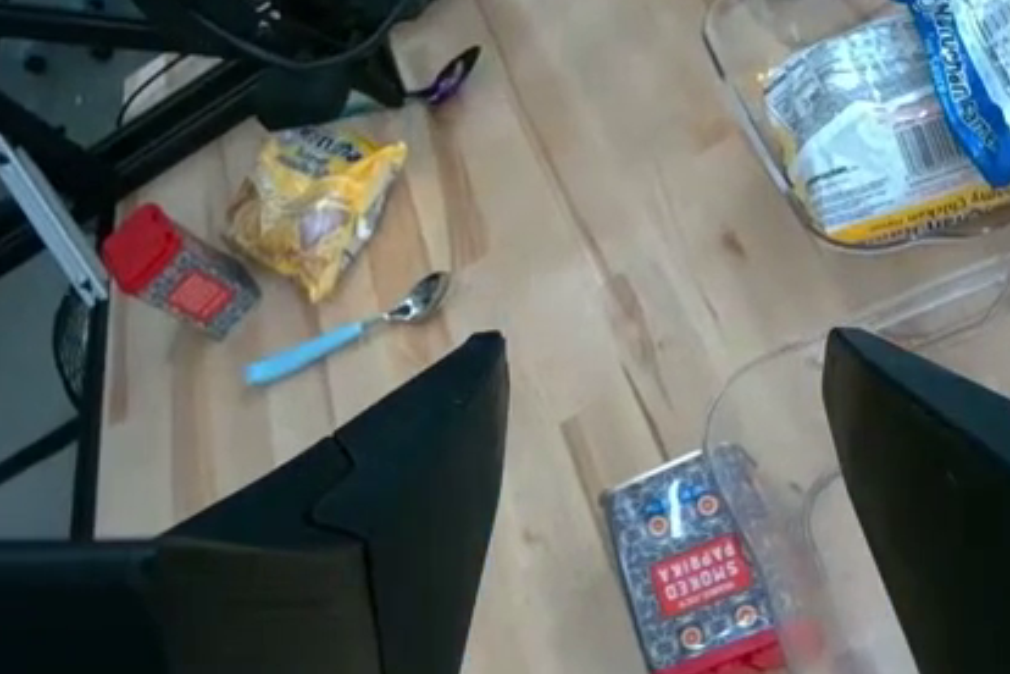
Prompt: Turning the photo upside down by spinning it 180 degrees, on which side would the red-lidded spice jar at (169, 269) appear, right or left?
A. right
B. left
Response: A. right

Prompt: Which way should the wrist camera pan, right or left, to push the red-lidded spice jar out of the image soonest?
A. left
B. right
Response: B. right

